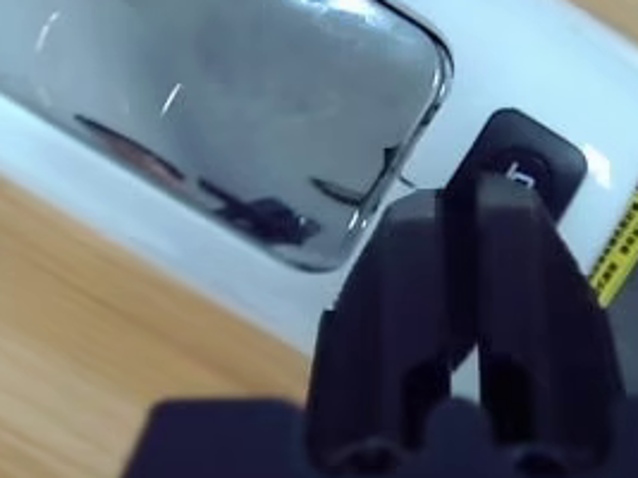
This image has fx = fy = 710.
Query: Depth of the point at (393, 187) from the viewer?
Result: 12.7 centimetres.
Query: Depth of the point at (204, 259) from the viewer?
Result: 14.5 centimetres.
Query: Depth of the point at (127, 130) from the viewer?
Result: 13.7 centimetres.
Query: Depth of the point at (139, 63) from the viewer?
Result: 13.5 centimetres.
